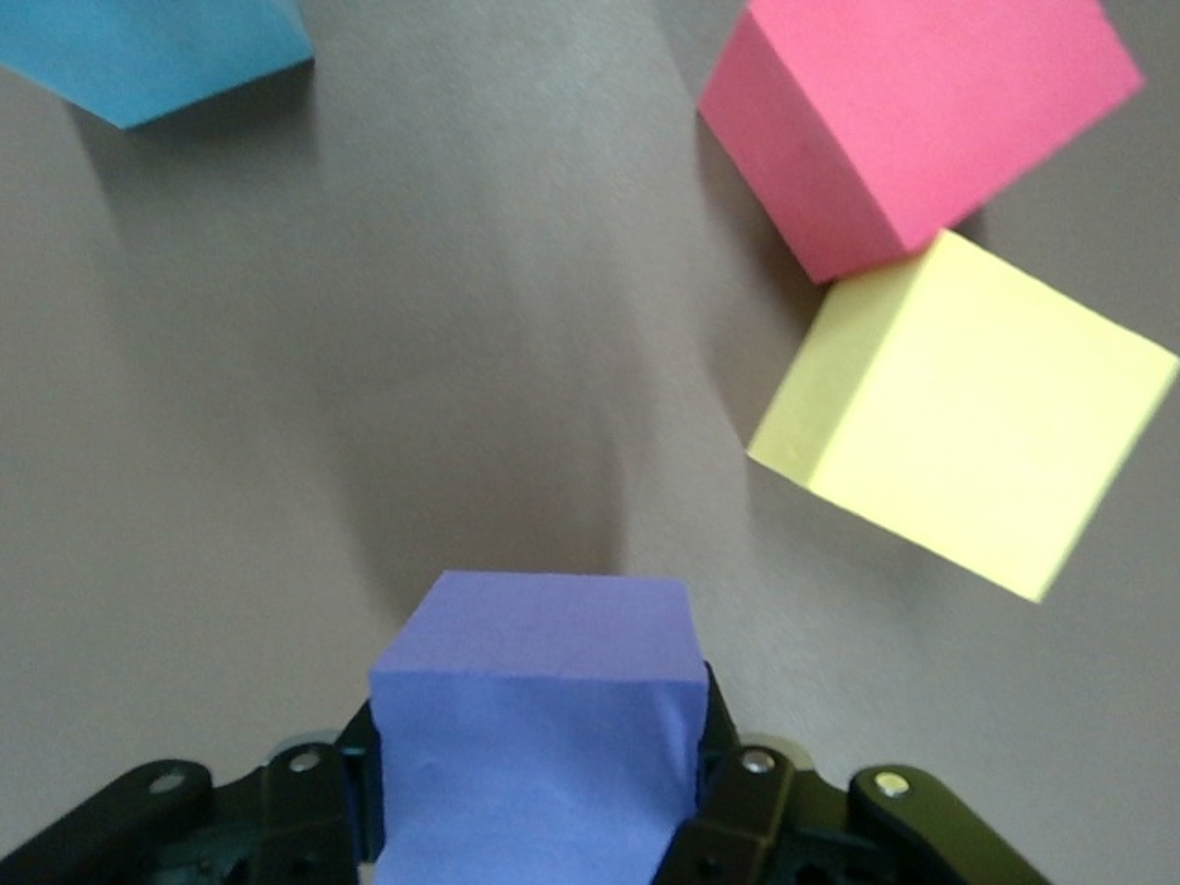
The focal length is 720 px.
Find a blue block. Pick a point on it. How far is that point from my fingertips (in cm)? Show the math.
Where the fingertips would meet: pixel (551, 720), depth ≈ 16.4 cm
Blue block: pixel (542, 699), depth ≈ 12.1 cm
Ahead = object depth − fingertip depth = 12.1 − 16.4 = -4.3 cm
Right of the fingertips ≈ 0.1 cm
Down from the fingertips ≈ -2.0 cm
Distance = √(ahead² + right² + down²) = √((-4.3)² + 0.1² + (-2.0)²) = 4.7 cm
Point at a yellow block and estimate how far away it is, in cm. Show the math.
Position in the image: (955, 404)
Opposite edges: (894, 531), (1033, 279)
Span in the image = √((1033 − 894)² + (531 − 279)²) = 288 px
Real span ≈ 6.2 cm
Distance from the camera = focal length × real span / span in the image = 720 × 6.2 / 288 = 15.5 cm
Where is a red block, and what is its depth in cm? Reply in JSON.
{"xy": [874, 118], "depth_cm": 14.8}
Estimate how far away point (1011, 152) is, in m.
0.15
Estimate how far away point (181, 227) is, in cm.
20.1
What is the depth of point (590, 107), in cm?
20.1
